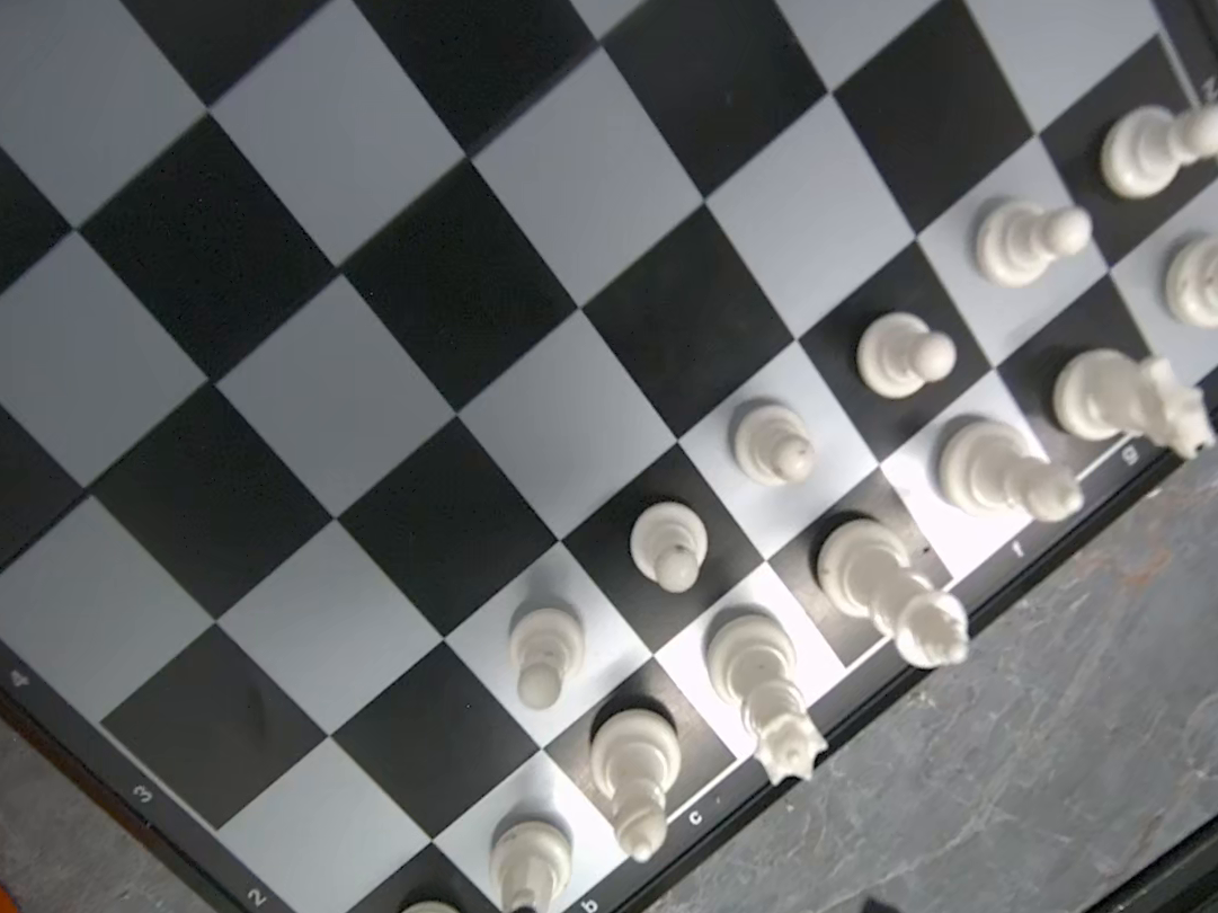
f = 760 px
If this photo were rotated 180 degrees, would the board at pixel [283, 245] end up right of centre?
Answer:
yes
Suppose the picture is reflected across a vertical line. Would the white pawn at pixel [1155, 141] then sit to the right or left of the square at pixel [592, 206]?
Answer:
left
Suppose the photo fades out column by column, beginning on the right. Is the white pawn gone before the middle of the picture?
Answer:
yes
